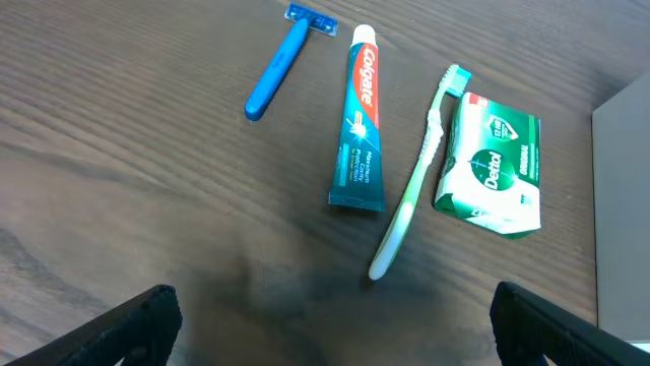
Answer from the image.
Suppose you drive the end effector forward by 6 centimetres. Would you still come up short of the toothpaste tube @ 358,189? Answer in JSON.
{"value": true}
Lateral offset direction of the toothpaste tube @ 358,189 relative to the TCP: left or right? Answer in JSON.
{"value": "right"}
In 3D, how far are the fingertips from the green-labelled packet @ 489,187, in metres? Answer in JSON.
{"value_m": 0.135}
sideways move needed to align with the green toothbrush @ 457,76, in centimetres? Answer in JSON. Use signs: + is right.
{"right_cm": 10.1}
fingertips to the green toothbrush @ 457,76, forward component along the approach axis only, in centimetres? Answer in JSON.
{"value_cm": 19.4}
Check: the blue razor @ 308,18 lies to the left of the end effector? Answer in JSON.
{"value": true}
